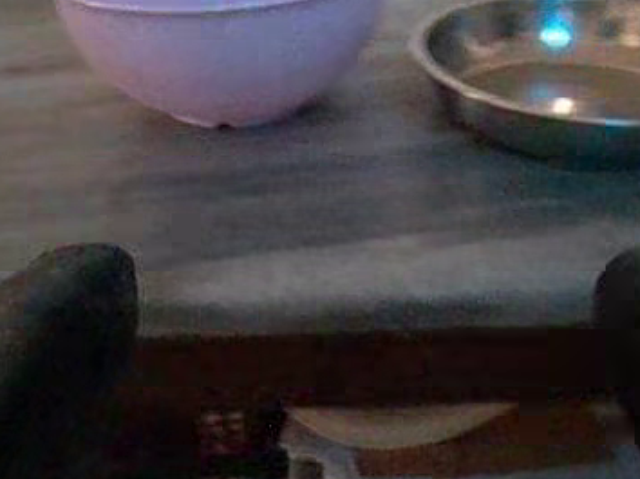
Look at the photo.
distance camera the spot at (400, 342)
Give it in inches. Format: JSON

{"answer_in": 9.1}

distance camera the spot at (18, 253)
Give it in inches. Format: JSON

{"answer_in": 9.9}

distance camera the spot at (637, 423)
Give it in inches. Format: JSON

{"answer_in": 3.6}

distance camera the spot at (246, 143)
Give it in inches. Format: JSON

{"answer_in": 12.0}

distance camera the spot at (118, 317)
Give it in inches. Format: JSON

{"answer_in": 3.8}

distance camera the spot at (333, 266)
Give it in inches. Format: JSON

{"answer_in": 9.4}

